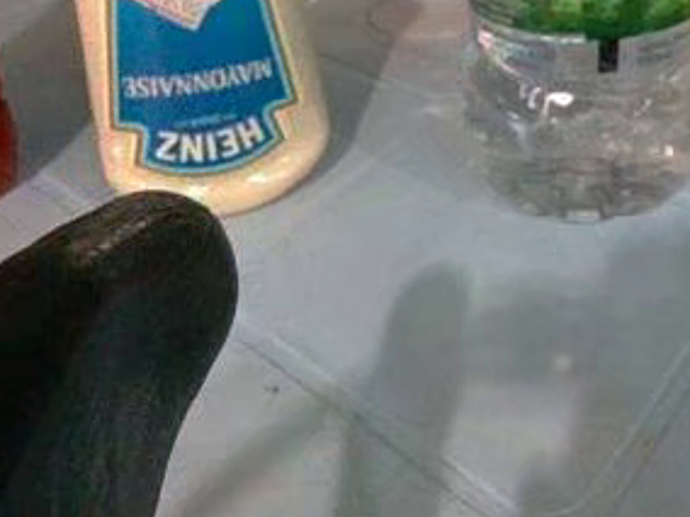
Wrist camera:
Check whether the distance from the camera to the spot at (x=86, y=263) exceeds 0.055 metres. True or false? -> true
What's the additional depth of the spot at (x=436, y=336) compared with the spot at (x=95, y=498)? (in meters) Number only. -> 0.14
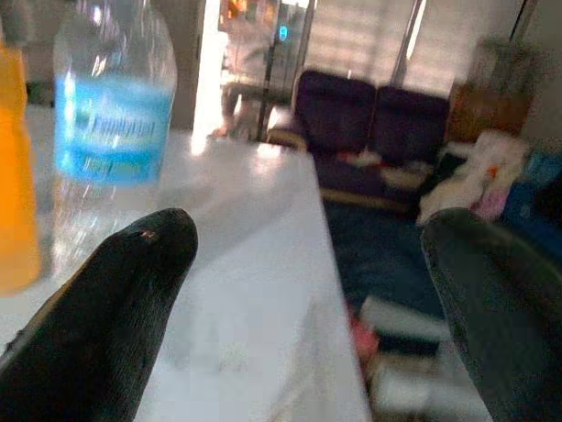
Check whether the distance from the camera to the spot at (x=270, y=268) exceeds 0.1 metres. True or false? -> true
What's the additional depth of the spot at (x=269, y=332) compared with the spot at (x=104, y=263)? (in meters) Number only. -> 0.18
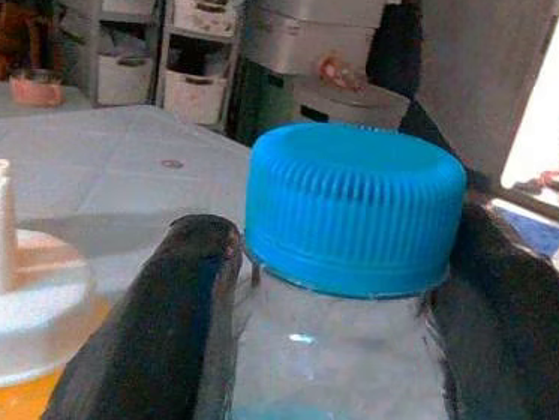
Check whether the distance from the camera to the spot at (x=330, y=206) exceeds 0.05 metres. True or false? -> true
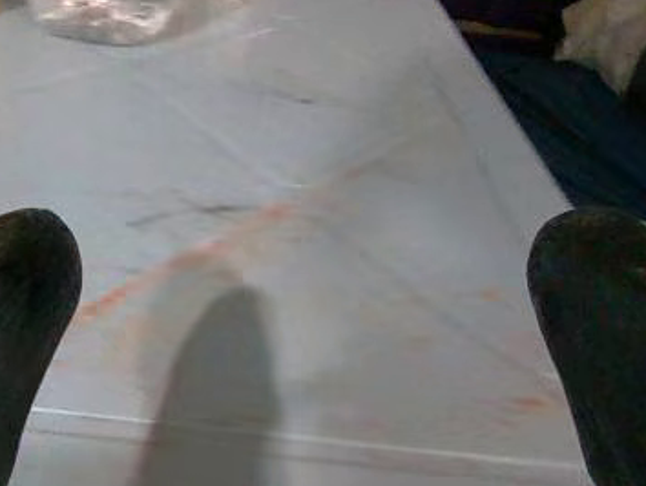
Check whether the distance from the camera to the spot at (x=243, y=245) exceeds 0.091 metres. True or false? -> true
